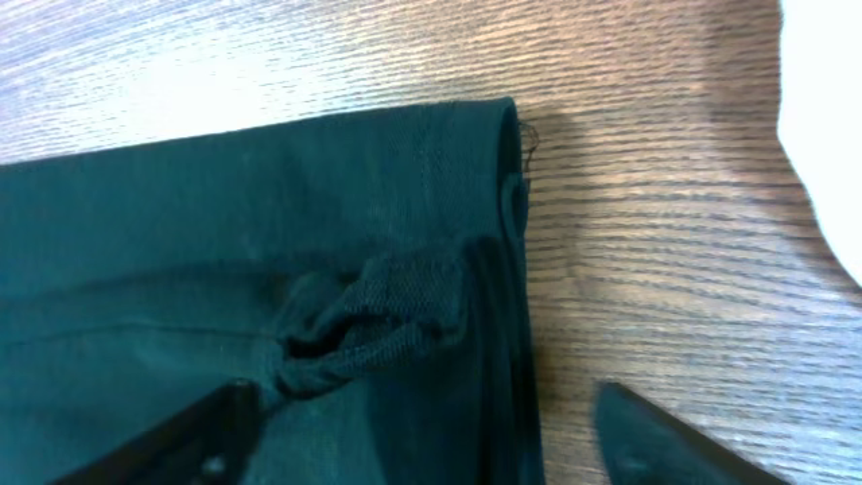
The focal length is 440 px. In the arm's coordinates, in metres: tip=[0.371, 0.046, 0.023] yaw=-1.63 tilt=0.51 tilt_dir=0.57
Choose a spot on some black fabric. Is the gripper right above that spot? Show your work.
Black fabric: pixel (288, 256)
Going straight down, the gripper lands at: (444, 380)
Error right in the picture ≈ -0.054 m
Error up in the picture ≈ 0.029 m
Picture right, in the arm's axes = (cos(yaw), sin(yaw)) = (cos(-1.63), sin(-1.63)) = (-0.059, -0.998)
Picture up, in the arm's axes = (-sin(yaw), cos(yaw)) = (0.998, -0.059)
Move = error right × picture right + error up × picture up = -0.054 × (-0.059, -0.998) + 0.029 × (0.998, -0.059) = (0.032, 0.052) m
New position = tip + move = (0.371, 0.046) + (0.032, 0.052) = (0.403, 0.098) m
Distance to move = √(0.032² + 0.052²) = 0.061 m
Lined up (within 0.02 m)? 0.061 ≥ 0.02, so no
